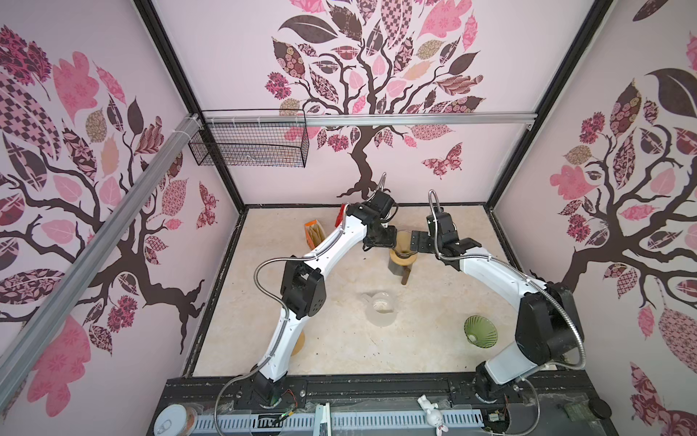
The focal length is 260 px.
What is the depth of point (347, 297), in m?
0.944
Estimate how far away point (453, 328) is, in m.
0.883
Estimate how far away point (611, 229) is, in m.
0.700
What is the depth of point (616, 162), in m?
0.684
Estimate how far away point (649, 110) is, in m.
0.607
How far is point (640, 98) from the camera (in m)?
0.627
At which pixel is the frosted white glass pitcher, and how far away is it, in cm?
(381, 310), 91.6 cm
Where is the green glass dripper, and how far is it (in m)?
(480, 331), 0.844 m
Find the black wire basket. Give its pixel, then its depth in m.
(281, 134), 0.954 m
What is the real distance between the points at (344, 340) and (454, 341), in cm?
35.3
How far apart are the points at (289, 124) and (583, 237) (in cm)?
100.5
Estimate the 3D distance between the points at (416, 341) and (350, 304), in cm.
25.0
